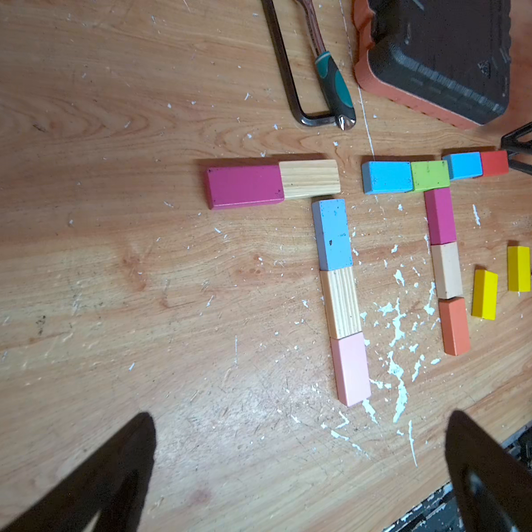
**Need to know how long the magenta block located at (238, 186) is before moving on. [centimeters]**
6.1 cm.

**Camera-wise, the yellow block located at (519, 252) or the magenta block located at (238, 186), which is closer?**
The magenta block.

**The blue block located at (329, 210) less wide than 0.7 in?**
No.

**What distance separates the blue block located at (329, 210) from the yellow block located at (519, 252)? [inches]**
12.5 in.

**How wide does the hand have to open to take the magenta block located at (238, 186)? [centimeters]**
2.9 cm.

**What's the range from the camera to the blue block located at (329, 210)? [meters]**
0.272 m.

